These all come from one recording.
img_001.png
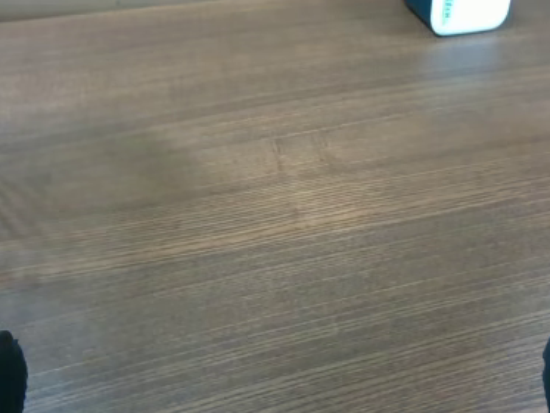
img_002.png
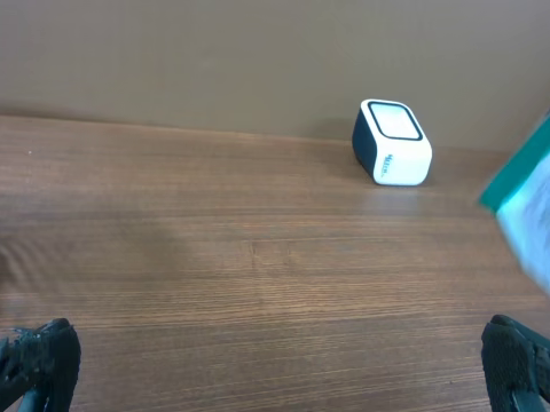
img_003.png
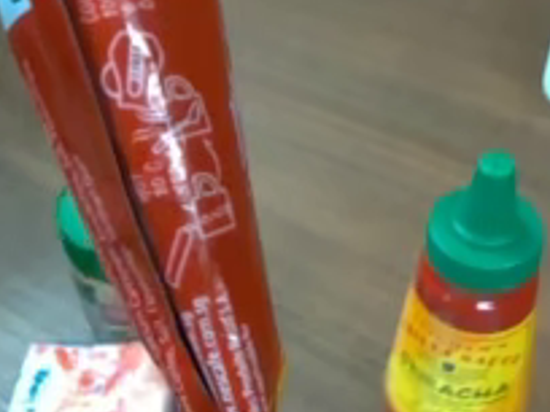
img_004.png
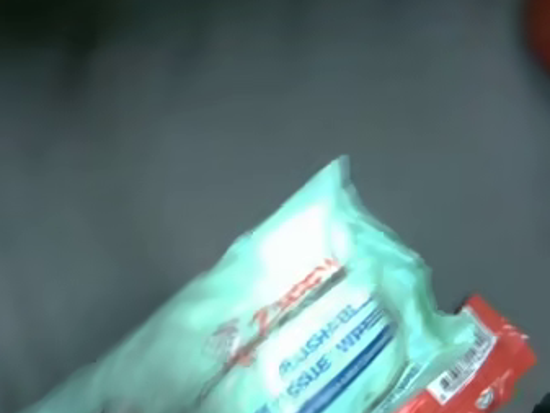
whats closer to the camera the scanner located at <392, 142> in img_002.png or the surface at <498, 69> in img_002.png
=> It looks like the scanner located at <392, 142> in img_002.png is nearer.
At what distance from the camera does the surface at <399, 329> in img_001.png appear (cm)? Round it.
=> It's roughly 25 centimeters from the lens.
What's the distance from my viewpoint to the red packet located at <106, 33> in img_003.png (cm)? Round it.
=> It's about 7 centimeters away.
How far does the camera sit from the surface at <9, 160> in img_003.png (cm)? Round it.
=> Depth: 57 centimeters.
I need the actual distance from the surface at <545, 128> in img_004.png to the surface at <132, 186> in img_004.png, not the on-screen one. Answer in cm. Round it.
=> It's about 16 centimeters.
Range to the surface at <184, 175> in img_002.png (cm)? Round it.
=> Close to 47 centimeters.
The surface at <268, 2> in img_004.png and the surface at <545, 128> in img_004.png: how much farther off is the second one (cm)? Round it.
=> 3 centimeters behind.
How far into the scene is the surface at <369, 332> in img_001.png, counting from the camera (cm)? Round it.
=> It's about 25 centimeters away.
